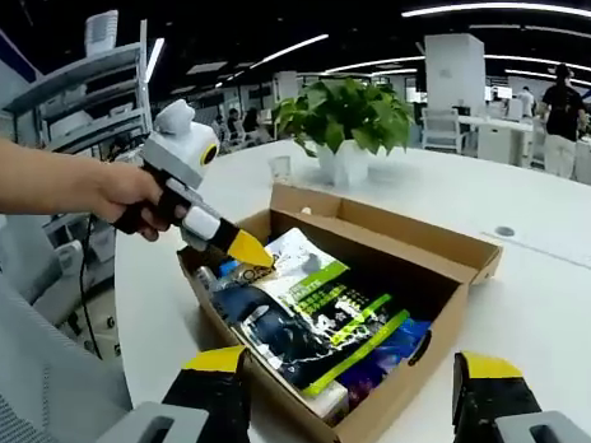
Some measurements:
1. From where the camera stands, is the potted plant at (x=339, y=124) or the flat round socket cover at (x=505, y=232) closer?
The flat round socket cover.
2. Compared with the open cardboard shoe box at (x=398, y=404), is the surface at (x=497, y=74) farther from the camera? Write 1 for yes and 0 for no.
1
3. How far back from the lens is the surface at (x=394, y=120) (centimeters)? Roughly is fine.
61 centimeters.
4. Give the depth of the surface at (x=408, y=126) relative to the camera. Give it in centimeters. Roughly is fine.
62 centimeters.
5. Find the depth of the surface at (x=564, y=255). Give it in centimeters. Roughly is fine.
27 centimeters.
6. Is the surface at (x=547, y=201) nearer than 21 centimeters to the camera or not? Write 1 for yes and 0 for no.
0
